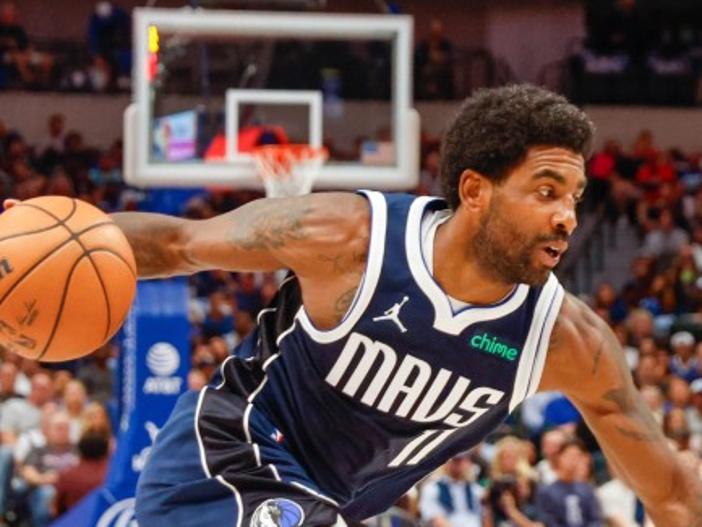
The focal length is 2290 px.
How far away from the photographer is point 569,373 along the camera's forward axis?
4.46 m

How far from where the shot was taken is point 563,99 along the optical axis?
4.47m

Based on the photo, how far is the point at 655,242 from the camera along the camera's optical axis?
26.3m

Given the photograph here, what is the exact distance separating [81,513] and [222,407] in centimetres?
993

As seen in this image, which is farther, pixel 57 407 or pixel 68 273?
pixel 57 407

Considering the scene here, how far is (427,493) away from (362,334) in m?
11.8

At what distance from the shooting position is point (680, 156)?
93.6 ft

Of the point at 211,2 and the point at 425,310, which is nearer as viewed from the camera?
the point at 425,310

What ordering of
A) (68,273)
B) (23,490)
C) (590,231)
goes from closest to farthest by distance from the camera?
1. (68,273)
2. (23,490)
3. (590,231)

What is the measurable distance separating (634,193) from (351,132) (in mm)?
10370

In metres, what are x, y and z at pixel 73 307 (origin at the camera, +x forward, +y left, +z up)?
(4.19, 0.49, -0.08)

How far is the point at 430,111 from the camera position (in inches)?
1149

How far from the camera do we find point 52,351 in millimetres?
4208

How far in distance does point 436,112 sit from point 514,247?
24945 mm

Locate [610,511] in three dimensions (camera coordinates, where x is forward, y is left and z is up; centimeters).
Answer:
(1616, -184, -176)

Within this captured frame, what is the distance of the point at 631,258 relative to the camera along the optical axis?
27076 millimetres

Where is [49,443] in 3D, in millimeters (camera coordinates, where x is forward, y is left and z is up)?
(16008, 2067, -1245)

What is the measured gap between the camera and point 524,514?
633 inches

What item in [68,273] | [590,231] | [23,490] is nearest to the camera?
[68,273]

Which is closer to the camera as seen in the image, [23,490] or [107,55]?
[23,490]

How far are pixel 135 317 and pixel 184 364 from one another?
40cm

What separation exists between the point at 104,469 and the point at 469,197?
11235 millimetres

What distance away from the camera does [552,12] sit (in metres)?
31.8
